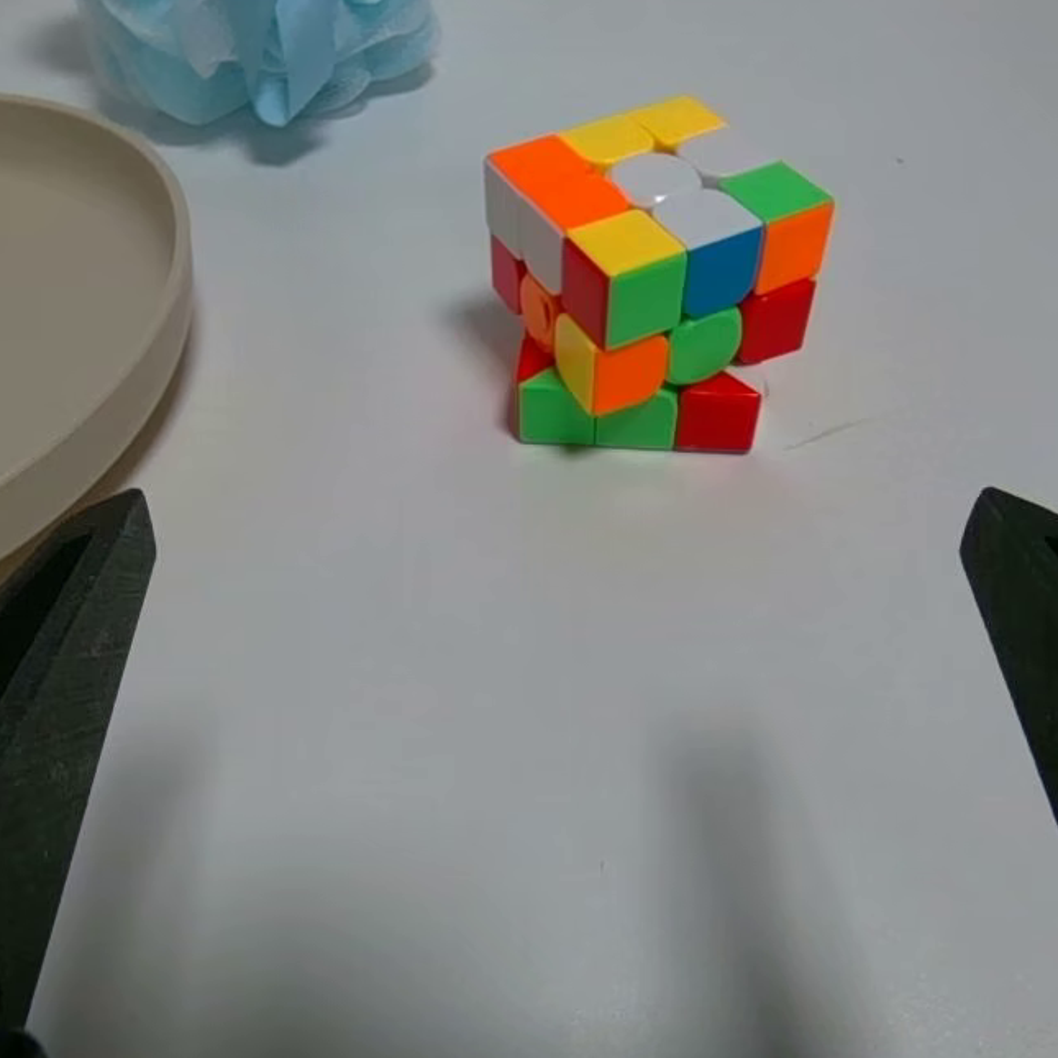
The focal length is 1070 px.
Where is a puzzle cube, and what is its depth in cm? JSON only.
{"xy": [661, 228], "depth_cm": 22.2}
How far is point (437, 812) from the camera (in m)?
0.20
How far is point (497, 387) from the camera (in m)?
0.28
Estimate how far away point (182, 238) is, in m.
0.28
